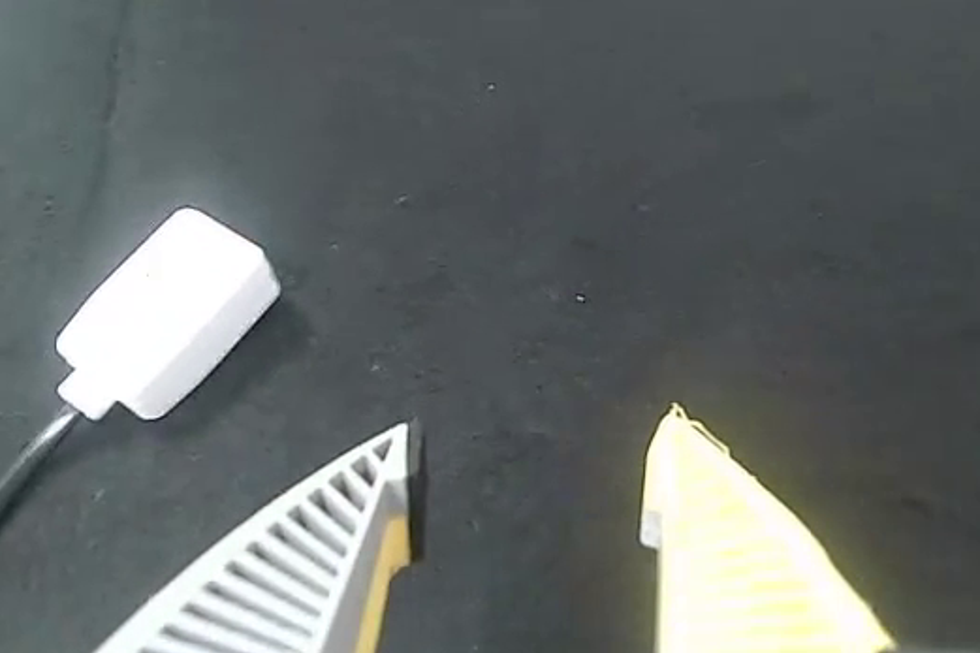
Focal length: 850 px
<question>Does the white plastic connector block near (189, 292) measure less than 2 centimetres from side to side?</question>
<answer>No</answer>
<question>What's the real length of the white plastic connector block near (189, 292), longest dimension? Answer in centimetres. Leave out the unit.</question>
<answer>5.9</answer>
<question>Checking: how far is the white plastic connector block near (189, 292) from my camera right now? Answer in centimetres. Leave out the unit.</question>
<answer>22.0</answer>
